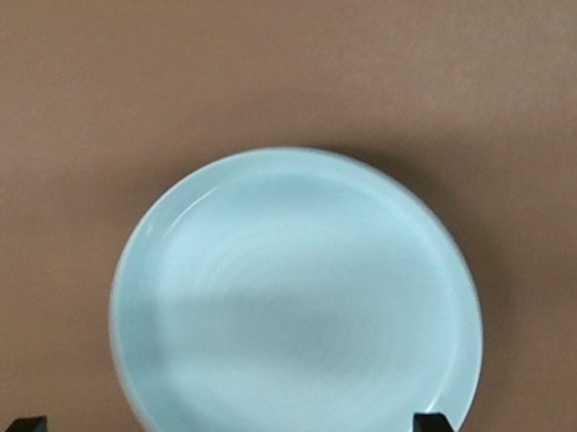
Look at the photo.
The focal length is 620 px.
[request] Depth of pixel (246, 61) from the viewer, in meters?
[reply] It's roughly 0.309m from the lens.
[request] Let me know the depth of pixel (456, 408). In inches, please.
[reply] 12.0in.
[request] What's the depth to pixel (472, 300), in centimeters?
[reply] Close to 29.5cm.
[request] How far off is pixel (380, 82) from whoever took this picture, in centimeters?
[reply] The camera is 29.8cm from pixel (380, 82).
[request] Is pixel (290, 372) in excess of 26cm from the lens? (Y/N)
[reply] Y.
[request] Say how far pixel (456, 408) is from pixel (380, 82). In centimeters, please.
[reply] It comes to 16.4cm.
